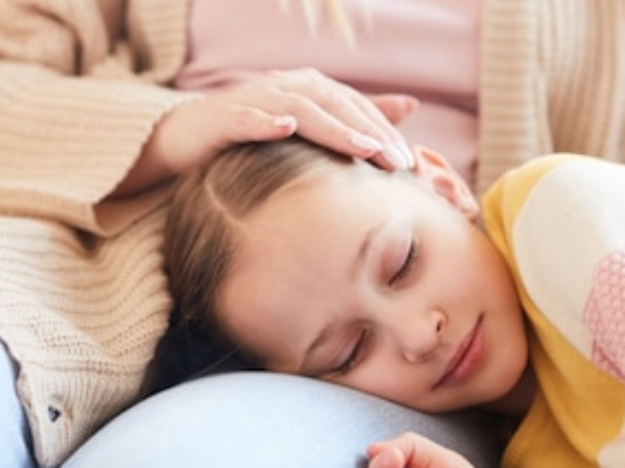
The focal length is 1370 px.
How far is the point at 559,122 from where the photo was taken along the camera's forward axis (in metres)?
1.36

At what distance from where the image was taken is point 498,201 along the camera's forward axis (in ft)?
3.70

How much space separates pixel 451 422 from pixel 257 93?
0.32m

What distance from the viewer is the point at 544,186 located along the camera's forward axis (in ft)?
3.45

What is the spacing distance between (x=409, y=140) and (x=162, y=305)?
34 cm

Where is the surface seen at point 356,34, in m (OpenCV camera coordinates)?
(0.04, -0.20, 1.35)

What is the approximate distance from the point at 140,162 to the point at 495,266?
34 centimetres

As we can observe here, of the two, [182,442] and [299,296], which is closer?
[182,442]

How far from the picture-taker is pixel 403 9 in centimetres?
135

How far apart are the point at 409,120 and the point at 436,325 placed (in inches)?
13.7

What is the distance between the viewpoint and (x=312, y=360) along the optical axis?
109 cm

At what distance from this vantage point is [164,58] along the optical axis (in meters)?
1.40

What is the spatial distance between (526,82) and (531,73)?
1cm

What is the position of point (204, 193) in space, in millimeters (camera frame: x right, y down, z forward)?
(-89, -33, 1140)

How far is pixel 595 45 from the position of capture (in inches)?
52.5

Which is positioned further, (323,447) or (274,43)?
(274,43)

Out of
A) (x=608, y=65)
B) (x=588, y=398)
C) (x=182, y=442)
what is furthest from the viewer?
(x=608, y=65)

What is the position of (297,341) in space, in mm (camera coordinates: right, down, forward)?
(-12, 85, 1084)

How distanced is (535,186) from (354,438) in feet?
0.81

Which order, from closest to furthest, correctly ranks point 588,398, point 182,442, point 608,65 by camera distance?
point 182,442 → point 588,398 → point 608,65

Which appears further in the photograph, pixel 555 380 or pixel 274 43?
pixel 274 43

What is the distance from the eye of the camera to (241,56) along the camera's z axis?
1.37 m

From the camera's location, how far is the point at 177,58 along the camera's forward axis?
4.57ft
